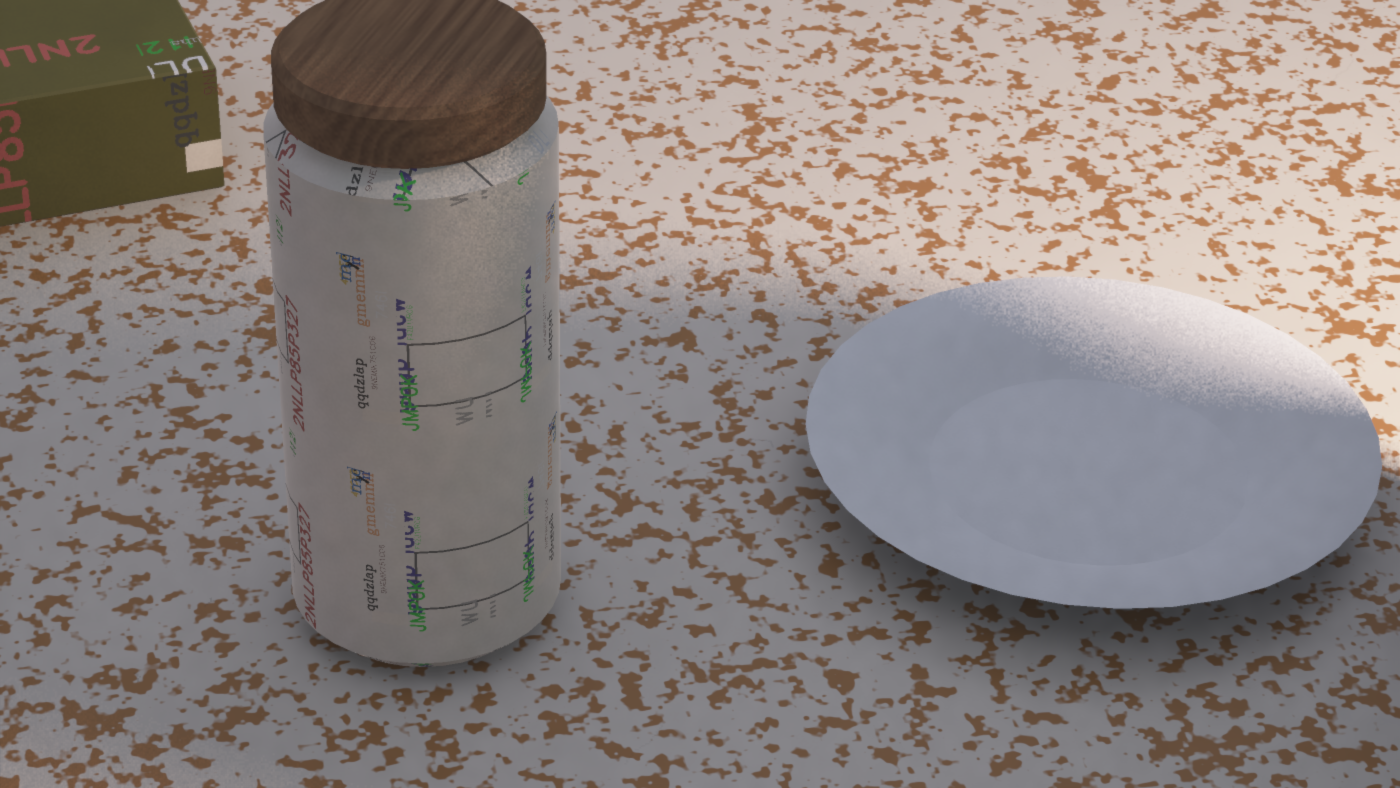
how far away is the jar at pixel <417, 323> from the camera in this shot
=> The camera is 28 inches from the jar at pixel <417, 323>.
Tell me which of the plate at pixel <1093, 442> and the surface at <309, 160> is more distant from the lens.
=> The plate at pixel <1093, 442> is further.
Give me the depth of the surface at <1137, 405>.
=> I'd say 34 inches.
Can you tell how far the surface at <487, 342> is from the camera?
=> That's 29 inches.
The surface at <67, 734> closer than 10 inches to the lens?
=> No
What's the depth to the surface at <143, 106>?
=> That's 37 inches.
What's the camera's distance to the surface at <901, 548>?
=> About 31 inches.
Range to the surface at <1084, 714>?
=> The surface at <1084, 714> sits about 30 inches away.
